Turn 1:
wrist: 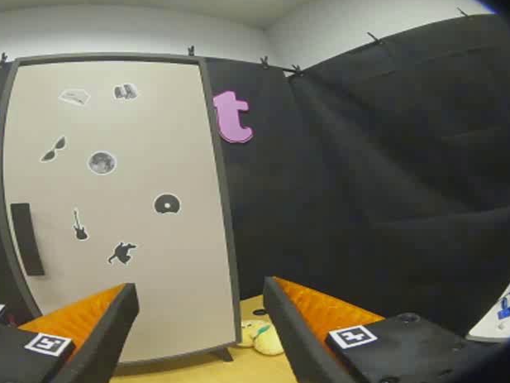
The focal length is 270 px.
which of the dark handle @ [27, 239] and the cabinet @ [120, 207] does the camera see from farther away The cabinet
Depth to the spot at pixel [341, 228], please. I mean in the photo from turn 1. 49.7 in
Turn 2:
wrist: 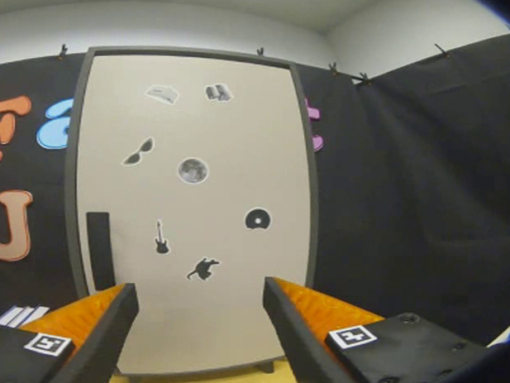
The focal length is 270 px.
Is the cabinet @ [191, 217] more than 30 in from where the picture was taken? No
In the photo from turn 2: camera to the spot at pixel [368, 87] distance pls 49.9 in
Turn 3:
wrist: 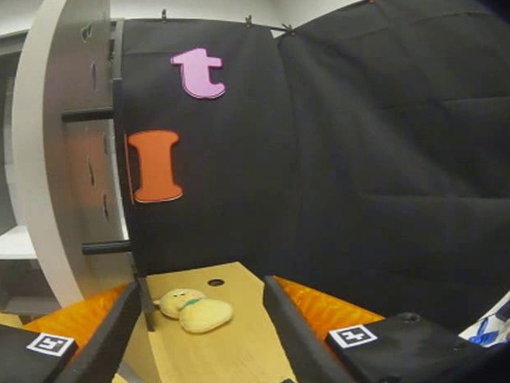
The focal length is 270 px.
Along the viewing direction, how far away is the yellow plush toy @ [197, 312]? 25.3 in
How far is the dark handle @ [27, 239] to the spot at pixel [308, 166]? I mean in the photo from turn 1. 47.1 in
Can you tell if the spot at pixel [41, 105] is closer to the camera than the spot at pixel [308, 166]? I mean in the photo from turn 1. Yes
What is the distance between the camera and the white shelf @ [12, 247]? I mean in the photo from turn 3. 16.5 in
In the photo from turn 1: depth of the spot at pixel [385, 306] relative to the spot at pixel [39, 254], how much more 30.6 in
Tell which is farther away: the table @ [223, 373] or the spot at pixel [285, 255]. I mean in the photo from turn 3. The spot at pixel [285, 255]
